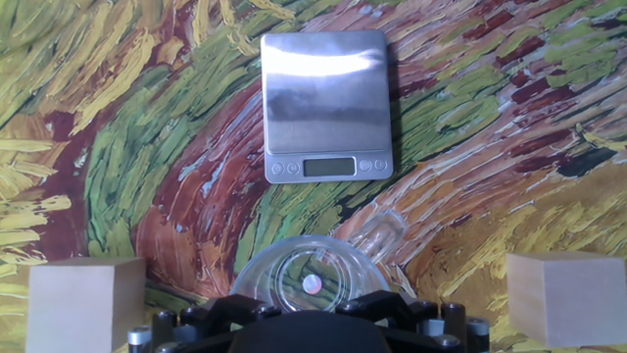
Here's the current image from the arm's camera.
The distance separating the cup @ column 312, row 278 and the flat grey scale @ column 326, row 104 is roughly 5.6 inches.
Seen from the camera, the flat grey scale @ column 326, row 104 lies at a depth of 14.4 inches.
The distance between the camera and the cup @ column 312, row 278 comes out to 14.1 inches.
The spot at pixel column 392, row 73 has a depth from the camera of 15.0 inches.
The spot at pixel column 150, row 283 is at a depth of 14.2 inches.
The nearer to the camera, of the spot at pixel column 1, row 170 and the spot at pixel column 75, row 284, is the spot at pixel column 75, row 284.
